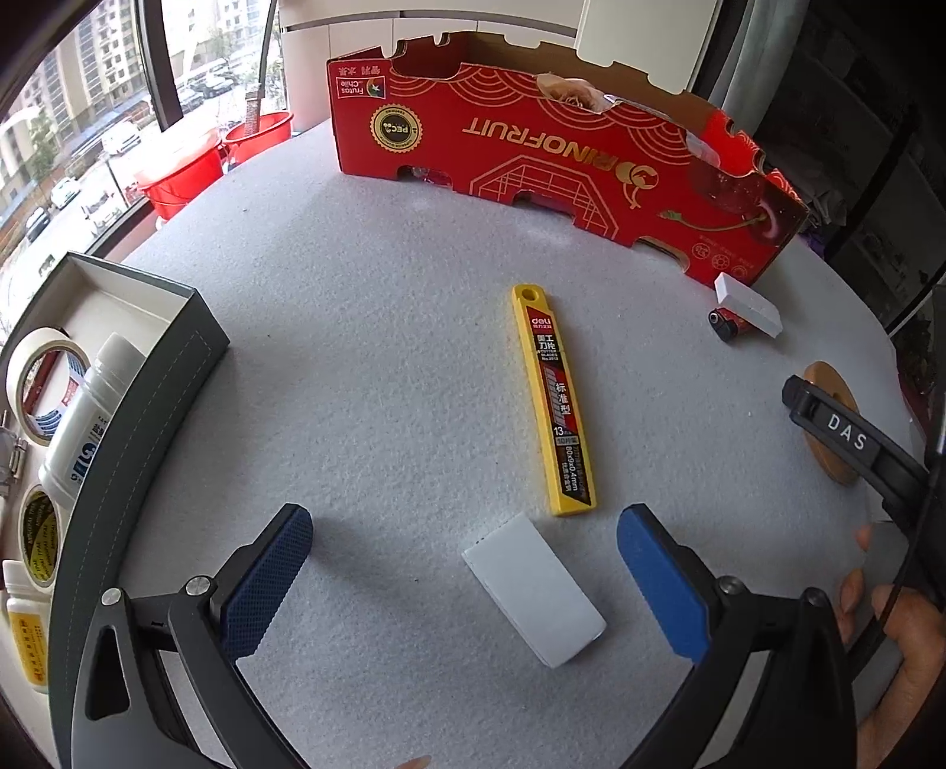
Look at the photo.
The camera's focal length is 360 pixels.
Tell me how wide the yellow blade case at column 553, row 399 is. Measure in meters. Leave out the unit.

0.017

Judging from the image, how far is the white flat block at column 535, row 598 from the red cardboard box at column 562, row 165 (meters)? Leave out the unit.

0.201

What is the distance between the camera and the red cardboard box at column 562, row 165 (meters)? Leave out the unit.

0.161

